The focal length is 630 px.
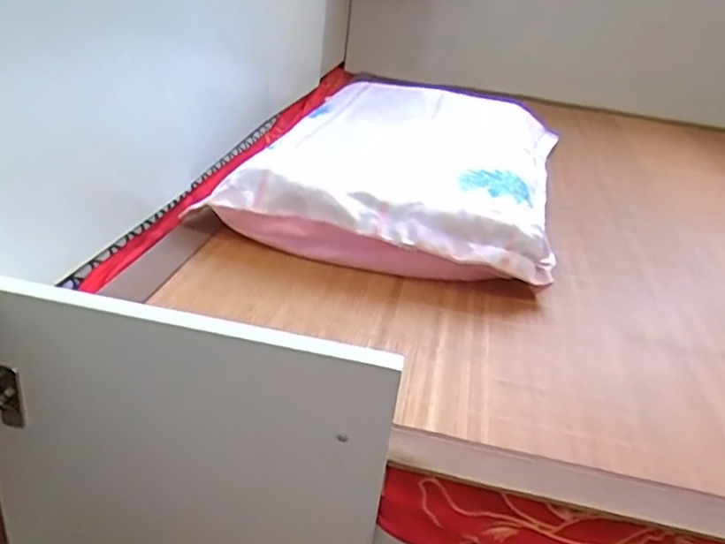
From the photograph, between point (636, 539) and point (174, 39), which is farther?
point (174, 39)

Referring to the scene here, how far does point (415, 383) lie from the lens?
567mm

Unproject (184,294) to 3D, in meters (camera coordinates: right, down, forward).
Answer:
(-0.184, 0.023, 0.651)

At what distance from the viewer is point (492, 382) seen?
58.5 cm

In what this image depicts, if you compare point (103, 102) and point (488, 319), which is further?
point (103, 102)

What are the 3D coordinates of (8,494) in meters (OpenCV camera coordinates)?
(-0.306, 0.192, 0.545)

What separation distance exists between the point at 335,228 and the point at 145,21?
89.1cm

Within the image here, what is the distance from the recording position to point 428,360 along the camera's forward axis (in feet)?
1.989

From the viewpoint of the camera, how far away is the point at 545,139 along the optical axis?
1.161 metres

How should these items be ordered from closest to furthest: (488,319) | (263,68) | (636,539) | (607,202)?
(636,539)
(488,319)
(607,202)
(263,68)

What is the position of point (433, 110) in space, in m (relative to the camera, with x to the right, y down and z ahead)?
(0.121, -0.275, 1.074)

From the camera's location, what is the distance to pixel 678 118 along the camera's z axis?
1.441m

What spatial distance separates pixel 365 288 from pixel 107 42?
1.023m

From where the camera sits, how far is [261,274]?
28.24 inches

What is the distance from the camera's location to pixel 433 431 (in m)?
0.521

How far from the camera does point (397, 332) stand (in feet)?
2.126

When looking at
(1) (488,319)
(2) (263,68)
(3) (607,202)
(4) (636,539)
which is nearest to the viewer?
(4) (636,539)

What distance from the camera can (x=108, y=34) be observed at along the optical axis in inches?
53.97

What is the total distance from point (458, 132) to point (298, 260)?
46.5cm

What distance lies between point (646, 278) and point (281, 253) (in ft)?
1.623

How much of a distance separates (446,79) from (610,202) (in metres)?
0.675

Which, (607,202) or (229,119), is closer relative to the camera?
(607,202)

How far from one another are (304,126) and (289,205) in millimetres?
341
